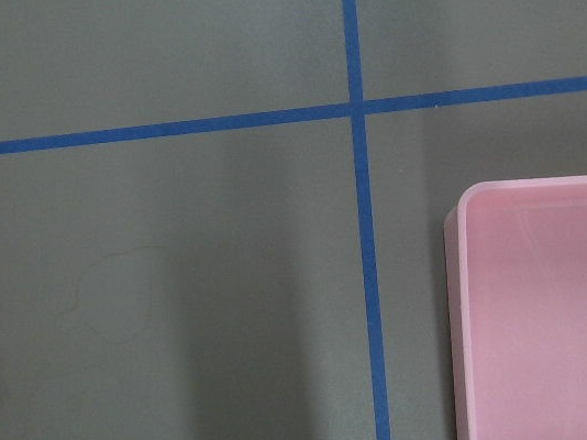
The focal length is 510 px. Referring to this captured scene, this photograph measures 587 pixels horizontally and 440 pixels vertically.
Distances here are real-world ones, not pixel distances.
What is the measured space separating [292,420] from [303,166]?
0.621 ft

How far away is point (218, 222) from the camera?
38.7cm

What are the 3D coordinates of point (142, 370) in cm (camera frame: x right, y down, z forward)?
(-11.7, 11.6, 39.1)

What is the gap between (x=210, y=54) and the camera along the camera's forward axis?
1.284ft

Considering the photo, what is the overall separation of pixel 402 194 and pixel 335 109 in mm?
80

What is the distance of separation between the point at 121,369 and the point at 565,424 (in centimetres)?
32.7

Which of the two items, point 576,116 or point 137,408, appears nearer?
point 576,116

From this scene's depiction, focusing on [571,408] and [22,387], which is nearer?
[571,408]

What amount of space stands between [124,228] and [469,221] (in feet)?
0.851

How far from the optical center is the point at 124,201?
39.7 centimetres

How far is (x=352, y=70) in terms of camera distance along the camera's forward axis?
14.86 inches

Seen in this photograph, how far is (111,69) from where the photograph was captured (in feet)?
1.316

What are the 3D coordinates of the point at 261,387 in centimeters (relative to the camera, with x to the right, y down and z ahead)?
(-2.4, 12.6, 37.9)

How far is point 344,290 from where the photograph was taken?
0.374 m

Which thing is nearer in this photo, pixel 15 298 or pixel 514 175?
pixel 514 175

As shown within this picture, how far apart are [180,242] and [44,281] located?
116 mm

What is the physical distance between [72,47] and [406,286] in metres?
0.319

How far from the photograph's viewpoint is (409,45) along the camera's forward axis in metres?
0.373

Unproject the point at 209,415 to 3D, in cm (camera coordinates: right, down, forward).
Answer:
(-6.4, 14.8, 38.4)

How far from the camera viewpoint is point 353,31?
0.378 meters

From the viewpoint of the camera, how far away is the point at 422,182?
0.369 metres
